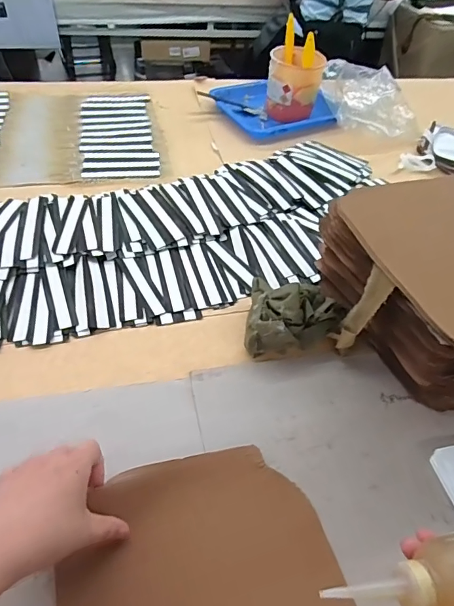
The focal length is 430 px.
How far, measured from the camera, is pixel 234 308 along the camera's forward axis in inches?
23.49

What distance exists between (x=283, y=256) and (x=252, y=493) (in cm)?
36.1

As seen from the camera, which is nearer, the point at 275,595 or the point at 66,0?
the point at 275,595

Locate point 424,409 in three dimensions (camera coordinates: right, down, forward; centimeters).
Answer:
(23.3, 12.6, 51.4)

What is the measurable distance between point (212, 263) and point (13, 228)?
1.007ft

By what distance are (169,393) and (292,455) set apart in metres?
0.15

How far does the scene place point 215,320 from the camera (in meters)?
0.58

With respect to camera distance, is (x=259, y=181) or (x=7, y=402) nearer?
(x=7, y=402)

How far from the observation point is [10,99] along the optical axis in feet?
3.27

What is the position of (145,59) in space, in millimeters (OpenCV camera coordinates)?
(-389, -1159, 2075)

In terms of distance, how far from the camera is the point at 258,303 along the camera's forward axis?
21.49 inches

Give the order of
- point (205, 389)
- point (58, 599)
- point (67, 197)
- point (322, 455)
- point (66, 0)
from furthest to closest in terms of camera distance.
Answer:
1. point (66, 0)
2. point (67, 197)
3. point (205, 389)
4. point (322, 455)
5. point (58, 599)

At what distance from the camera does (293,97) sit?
954 mm

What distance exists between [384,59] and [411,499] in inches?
85.13

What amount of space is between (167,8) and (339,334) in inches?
76.03

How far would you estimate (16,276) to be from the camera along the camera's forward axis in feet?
2.00

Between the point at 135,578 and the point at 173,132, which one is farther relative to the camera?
the point at 173,132

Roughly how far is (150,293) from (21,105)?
26.03 inches

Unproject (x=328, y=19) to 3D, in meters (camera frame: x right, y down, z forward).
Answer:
(0.398, -1.118, 1.714)

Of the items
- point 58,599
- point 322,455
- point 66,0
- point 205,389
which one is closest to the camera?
point 58,599

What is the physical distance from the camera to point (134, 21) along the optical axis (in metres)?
1.98

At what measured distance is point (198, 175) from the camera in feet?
2.65

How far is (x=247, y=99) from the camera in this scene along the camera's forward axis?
105.5cm
